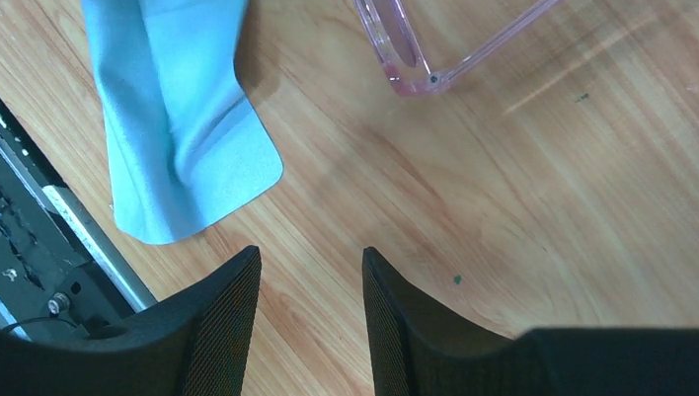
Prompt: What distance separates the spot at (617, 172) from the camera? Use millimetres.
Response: 151mm

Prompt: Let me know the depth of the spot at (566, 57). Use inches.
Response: 5.8in

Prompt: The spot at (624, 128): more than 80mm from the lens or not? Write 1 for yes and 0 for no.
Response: 1

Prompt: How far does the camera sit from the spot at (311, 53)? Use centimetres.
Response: 17.6cm

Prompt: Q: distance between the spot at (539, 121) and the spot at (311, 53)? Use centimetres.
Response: 9.2cm

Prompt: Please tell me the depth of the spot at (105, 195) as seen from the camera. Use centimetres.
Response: 23.5cm

